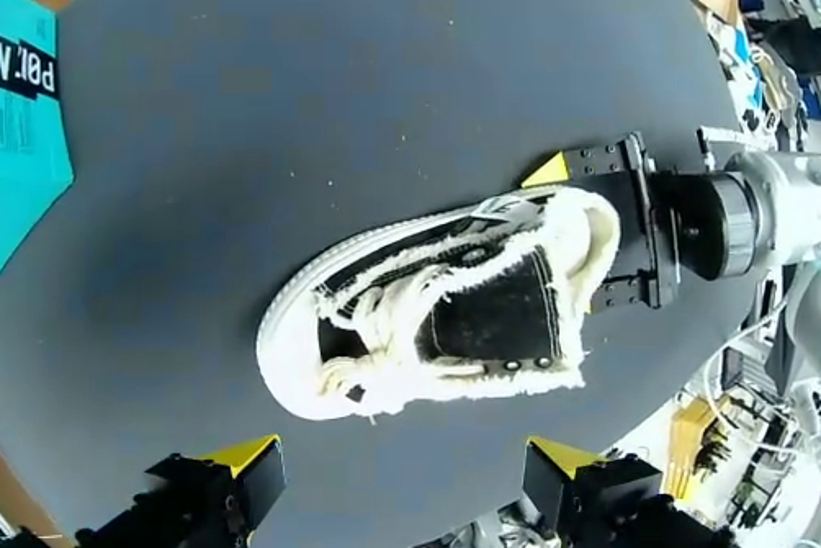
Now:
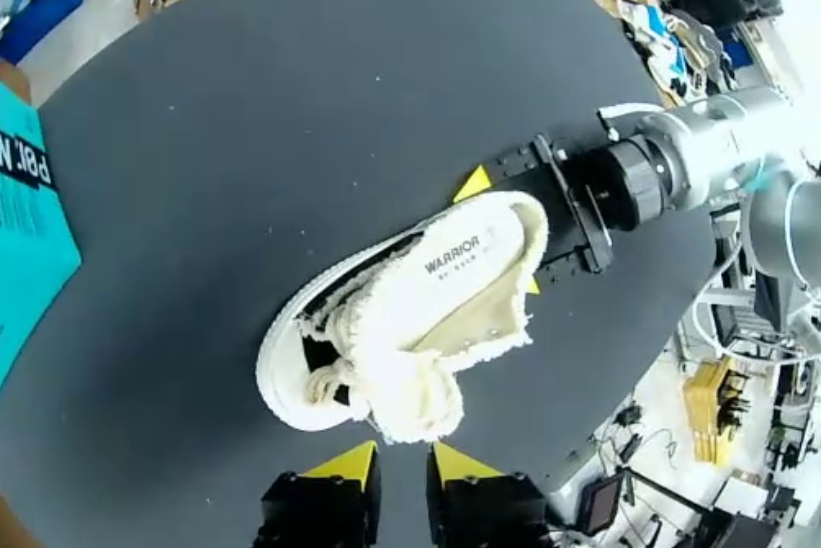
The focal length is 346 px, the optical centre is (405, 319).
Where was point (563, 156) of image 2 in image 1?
[652, 167]
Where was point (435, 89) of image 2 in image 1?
[524, 51]
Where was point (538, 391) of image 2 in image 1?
[555, 413]
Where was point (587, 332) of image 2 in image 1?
[620, 361]
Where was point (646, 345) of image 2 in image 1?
[670, 385]
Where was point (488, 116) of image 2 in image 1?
[576, 98]
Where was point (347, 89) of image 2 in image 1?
[420, 26]
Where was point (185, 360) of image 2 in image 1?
[173, 312]
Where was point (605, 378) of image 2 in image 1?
[623, 411]
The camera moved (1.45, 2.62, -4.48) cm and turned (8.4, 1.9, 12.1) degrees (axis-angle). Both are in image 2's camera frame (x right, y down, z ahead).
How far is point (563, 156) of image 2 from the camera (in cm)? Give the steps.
In image 1: (652, 167)
Lens distortion: too large to triangulate
Estimated depth ≈ 25.5 cm
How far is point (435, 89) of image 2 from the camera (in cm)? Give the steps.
In image 1: (524, 51)
Lens distortion: too large to triangulate
Estimated depth ≈ 27.5 cm
